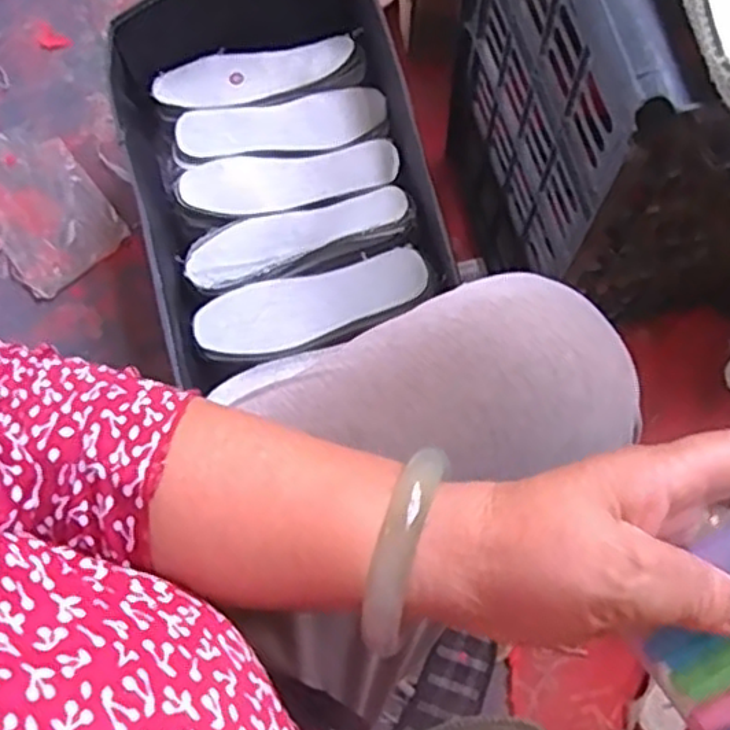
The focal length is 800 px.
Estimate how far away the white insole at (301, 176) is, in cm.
82.8
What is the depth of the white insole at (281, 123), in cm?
85.8
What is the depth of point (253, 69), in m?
0.860
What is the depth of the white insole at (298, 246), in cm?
78.5
